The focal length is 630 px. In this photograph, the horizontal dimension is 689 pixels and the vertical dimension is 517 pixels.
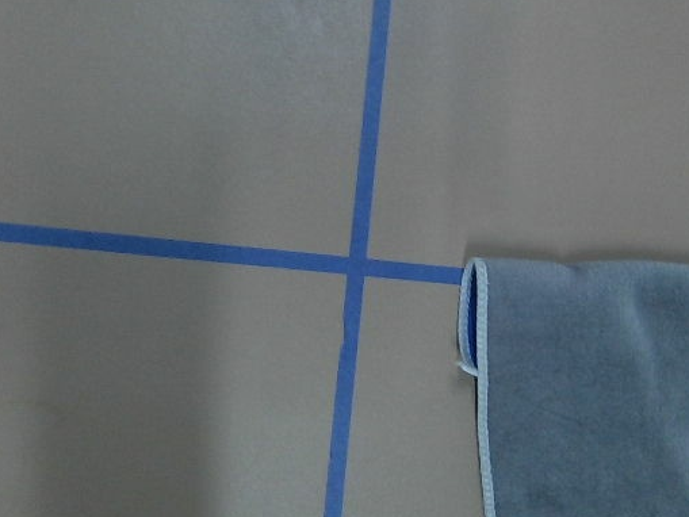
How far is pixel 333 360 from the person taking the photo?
353mm

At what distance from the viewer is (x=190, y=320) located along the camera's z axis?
0.348 meters

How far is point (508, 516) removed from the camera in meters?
0.357

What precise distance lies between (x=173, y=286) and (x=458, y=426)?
0.179 metres

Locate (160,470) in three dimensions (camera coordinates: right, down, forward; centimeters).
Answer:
(-10.0, 11.6, 34.4)

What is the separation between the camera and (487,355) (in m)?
0.351

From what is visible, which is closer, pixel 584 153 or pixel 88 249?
pixel 88 249

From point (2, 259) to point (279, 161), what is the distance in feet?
0.518

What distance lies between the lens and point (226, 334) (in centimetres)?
34.9

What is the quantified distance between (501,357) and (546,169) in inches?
4.47

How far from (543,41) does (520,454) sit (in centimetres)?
24.2

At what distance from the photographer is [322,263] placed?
13.94 inches

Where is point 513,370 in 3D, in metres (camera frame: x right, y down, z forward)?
(0.096, 0.064, 0.354)

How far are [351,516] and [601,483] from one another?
0.147m

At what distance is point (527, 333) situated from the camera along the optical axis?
1.151 feet

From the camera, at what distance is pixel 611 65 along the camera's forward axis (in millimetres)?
369

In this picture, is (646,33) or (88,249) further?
(646,33)

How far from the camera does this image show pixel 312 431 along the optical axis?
0.351 metres

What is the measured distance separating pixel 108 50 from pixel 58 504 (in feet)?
0.814

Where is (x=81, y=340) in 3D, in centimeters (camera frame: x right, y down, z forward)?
(-14.2, 4.4, 34.3)
